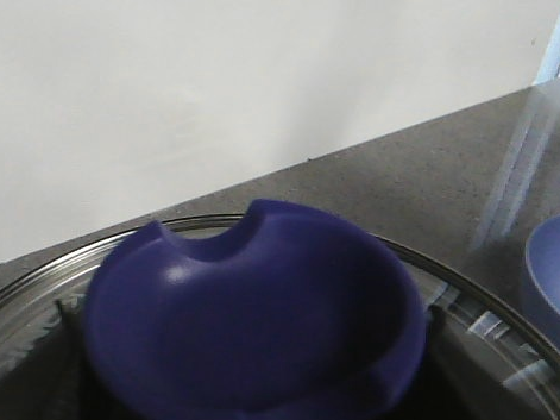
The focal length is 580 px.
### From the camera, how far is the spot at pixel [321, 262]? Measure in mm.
about 114 millimeters

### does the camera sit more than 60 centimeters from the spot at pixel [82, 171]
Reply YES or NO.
NO

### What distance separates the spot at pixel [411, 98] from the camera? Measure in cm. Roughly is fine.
about 64 centimeters

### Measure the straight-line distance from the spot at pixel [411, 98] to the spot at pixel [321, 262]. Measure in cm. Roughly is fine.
about 56 centimeters

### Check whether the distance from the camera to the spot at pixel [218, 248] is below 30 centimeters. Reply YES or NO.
YES

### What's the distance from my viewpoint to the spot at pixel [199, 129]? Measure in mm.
about 484 millimeters

